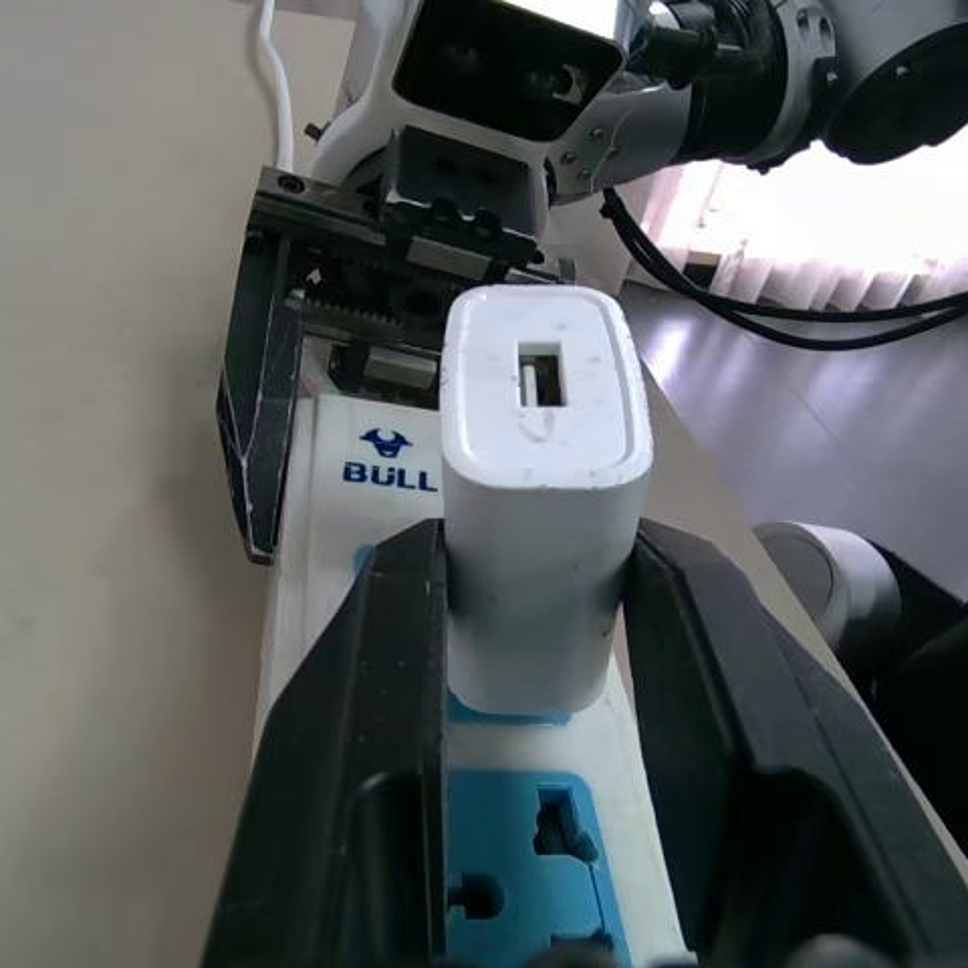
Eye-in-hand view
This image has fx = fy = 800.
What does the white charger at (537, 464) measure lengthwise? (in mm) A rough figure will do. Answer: The longest visible dimension of the white charger at (537, 464) is 58 millimetres.
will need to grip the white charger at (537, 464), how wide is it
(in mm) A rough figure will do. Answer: The width across the white charger at (537, 464) works out to 22 millimetres.
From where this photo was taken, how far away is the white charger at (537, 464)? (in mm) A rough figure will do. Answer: In camera coordinates, the white charger at (537, 464) has a depth of 84 millimetres.
